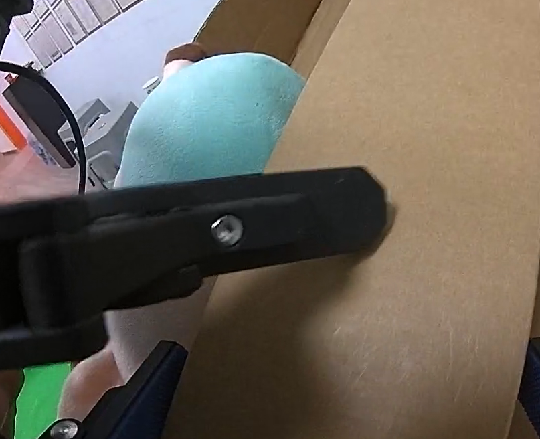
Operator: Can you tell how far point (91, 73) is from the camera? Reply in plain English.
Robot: Roughly 239.4 centimeters.
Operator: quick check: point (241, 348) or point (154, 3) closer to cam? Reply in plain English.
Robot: Point (241, 348).
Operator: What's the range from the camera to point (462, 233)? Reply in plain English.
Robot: Around 9.0 centimeters.
